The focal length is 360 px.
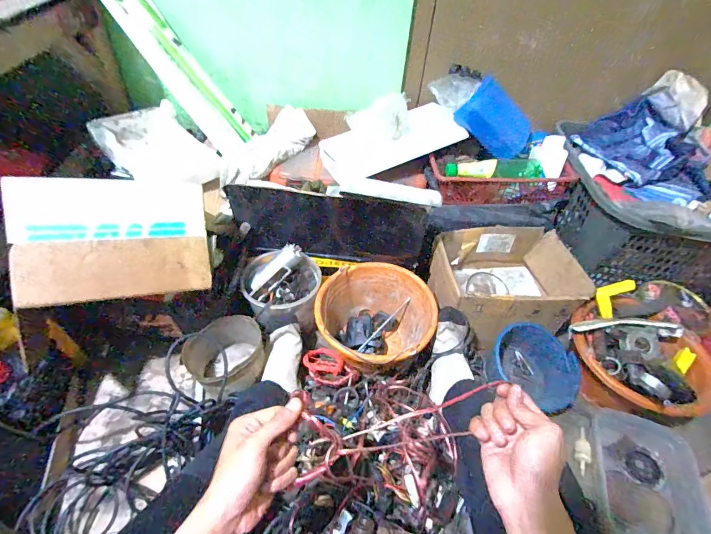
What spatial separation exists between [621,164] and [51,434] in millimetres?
1347

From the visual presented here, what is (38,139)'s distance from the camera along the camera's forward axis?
28.97 inches

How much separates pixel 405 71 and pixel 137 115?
677 millimetres

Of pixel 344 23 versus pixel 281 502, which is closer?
pixel 281 502

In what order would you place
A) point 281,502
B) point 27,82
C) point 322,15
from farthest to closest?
point 322,15 → point 27,82 → point 281,502

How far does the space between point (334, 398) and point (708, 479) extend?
0.714 metres

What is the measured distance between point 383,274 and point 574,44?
0.798 m

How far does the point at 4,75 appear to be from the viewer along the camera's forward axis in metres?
0.632

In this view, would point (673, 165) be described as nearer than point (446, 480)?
No

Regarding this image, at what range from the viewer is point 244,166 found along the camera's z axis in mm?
879

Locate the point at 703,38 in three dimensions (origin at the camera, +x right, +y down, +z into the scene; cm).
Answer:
(85.9, -56.3, 89.2)

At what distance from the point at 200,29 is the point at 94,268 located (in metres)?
0.614

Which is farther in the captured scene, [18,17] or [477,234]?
[477,234]

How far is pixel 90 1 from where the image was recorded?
74.1 cm

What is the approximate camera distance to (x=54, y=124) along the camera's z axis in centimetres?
75.6

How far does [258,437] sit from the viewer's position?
350 millimetres

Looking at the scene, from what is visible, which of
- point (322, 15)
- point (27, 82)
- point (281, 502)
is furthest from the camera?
point (322, 15)

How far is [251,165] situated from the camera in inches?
34.73

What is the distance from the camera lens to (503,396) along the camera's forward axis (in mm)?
394

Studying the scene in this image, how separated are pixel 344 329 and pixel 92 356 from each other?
1.751ft

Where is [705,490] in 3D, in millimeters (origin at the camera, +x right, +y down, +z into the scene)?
(653, 415, 672)

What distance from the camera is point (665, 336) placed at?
2.453ft

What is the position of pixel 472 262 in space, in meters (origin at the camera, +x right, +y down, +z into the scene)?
(0.306, -0.011, 0.947)
